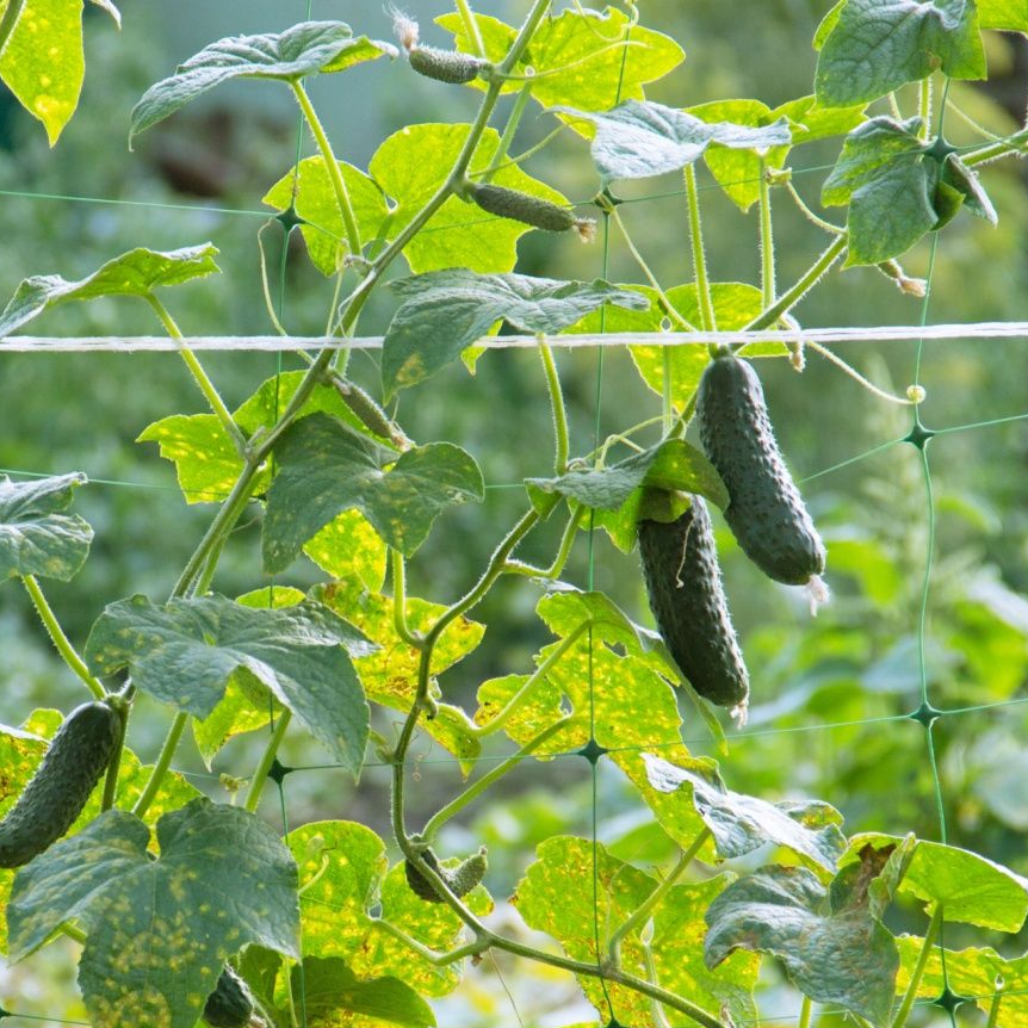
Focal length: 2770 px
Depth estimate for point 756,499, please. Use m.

1.224 m

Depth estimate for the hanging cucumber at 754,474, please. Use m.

1.225 m

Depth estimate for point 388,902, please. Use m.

1.403 m

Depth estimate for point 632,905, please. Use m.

1.382 m

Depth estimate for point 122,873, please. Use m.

1.166 m

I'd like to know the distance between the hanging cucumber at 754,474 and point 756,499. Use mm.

11 mm

